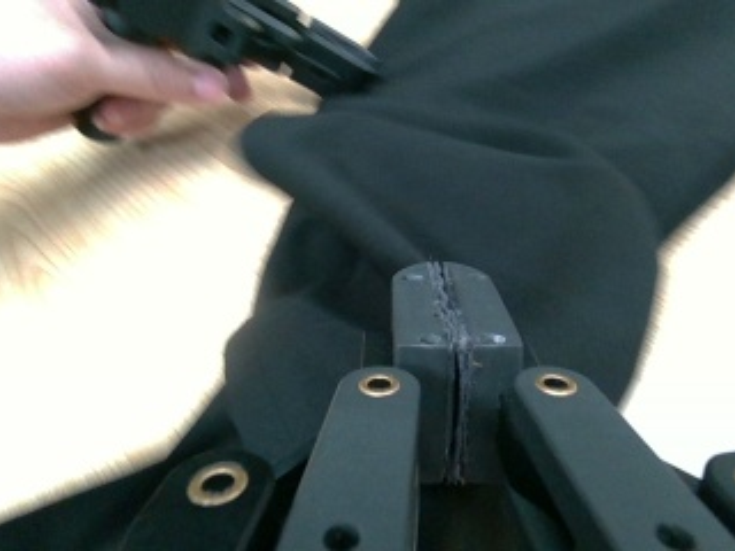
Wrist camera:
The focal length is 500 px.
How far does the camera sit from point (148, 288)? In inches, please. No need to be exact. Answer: 10 in
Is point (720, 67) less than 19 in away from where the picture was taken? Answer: Yep
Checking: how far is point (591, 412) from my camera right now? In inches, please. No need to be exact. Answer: 3 in
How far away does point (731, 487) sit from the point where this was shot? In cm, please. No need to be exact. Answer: 5 cm
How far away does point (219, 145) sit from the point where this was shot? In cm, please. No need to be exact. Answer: 29 cm
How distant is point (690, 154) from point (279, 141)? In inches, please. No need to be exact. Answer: 7 in
